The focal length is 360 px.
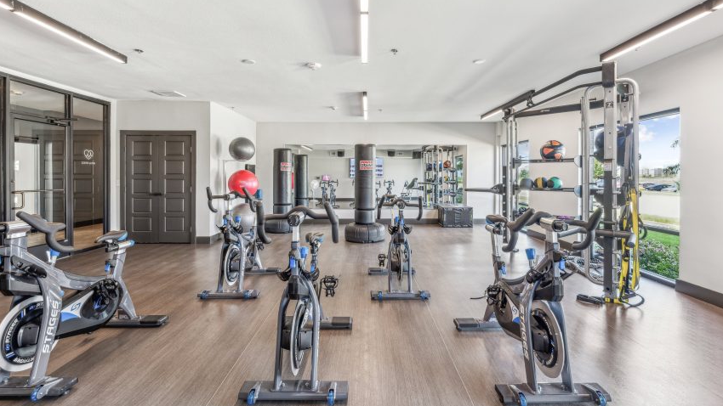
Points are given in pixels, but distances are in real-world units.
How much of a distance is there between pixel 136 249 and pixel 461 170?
836cm

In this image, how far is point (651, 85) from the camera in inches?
188

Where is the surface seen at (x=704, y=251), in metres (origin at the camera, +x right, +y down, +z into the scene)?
(3.83, 0.55, 3.94)

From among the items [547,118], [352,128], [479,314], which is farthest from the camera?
[352,128]

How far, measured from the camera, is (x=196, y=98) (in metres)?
6.89

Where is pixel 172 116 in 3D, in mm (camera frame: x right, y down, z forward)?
(-3740, -1707, 7073)

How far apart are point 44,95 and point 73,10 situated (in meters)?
3.85

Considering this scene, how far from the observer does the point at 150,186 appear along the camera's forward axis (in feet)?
23.3

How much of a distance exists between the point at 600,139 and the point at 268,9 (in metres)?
3.79

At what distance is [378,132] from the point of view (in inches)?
391

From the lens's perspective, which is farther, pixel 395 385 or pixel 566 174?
pixel 566 174

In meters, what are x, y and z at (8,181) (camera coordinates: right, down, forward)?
(-4.85, -0.30, 4.92)

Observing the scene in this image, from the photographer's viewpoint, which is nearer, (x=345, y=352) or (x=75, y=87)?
(x=345, y=352)

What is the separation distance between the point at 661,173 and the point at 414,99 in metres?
4.21

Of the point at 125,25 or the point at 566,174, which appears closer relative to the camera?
the point at 125,25

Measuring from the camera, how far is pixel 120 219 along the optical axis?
278 inches

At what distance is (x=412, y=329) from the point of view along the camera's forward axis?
314 centimetres

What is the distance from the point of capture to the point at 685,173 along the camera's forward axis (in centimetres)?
417

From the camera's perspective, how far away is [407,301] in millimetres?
3870

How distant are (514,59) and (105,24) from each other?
4.63m

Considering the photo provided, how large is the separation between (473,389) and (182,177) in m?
6.71

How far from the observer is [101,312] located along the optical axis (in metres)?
2.69

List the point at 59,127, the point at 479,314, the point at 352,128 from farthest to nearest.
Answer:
the point at 352,128
the point at 59,127
the point at 479,314
